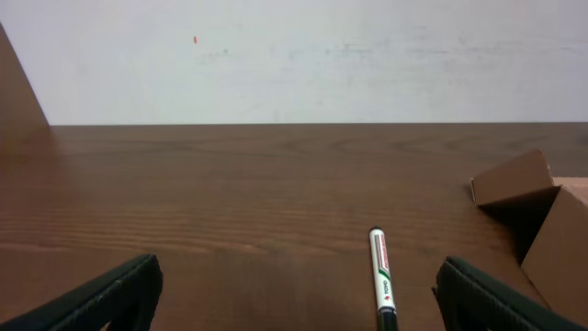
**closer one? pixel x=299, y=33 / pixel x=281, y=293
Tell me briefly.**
That's pixel x=281, y=293.

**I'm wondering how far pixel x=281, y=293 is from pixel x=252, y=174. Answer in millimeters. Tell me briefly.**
Looks like 218 millimeters.

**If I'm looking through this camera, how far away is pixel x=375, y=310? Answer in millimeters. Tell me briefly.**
The camera is 263 millimeters from pixel x=375, y=310.

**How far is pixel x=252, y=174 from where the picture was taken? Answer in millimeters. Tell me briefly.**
About 462 millimeters.

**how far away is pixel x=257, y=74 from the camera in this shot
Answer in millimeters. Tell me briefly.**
It's about 561 millimeters away.

